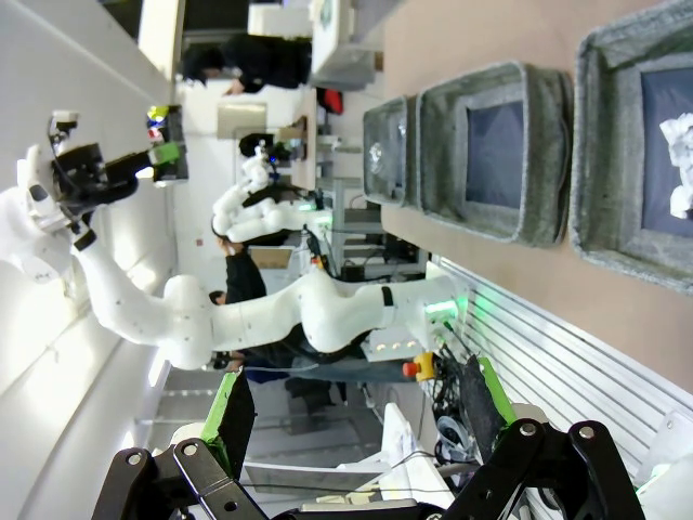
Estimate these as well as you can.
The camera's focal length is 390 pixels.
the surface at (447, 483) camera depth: 35.9 in
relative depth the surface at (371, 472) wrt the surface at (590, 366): 14.7 in
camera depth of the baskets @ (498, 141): 21.6 in
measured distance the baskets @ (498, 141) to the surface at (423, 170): 5.9 in
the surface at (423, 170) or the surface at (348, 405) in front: the surface at (423, 170)
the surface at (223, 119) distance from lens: 167.0 in
